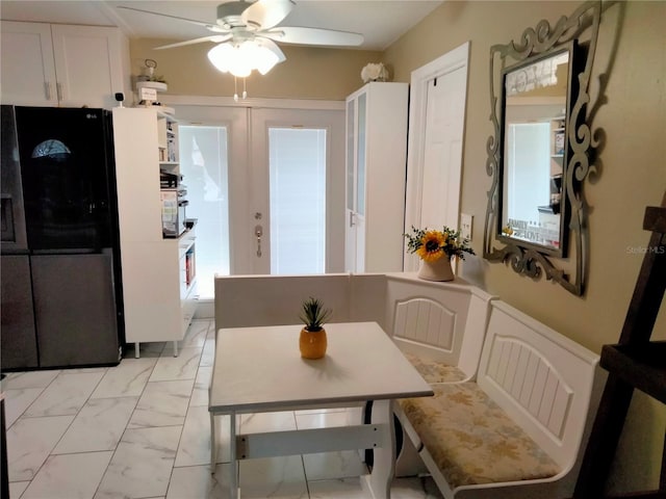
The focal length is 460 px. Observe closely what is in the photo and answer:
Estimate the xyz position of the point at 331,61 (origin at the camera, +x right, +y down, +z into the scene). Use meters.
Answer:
(-0.01, -1.71, 4.19)

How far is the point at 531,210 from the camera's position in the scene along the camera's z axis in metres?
2.05

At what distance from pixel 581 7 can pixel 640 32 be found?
31cm

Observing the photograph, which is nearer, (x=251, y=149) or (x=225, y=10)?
(x=225, y=10)

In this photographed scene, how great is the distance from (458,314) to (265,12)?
1753mm

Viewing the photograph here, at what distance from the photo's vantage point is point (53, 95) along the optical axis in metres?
3.40

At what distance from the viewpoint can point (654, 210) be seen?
1.01 metres

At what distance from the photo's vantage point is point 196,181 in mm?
4285

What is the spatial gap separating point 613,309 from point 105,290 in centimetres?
315

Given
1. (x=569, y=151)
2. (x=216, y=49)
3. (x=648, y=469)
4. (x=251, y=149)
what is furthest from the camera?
(x=251, y=149)

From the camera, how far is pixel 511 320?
2.07 meters

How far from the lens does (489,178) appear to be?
2449 millimetres

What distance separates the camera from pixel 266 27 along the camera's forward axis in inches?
83.2

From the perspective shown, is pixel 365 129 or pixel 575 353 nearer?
pixel 575 353

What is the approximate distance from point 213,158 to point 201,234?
0.72 meters

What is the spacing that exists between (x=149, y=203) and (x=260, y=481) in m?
2.10

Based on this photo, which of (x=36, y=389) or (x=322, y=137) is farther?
(x=322, y=137)

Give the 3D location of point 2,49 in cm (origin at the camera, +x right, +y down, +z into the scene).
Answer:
(-236, -143, 330)

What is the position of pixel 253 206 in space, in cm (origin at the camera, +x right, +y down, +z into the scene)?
(-75, -41, 436)

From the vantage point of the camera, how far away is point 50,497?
2.09 m

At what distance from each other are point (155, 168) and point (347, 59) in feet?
6.61

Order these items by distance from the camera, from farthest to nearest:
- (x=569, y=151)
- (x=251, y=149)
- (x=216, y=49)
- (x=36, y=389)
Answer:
(x=251, y=149) > (x=36, y=389) > (x=216, y=49) > (x=569, y=151)

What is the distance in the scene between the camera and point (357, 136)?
3.88 m
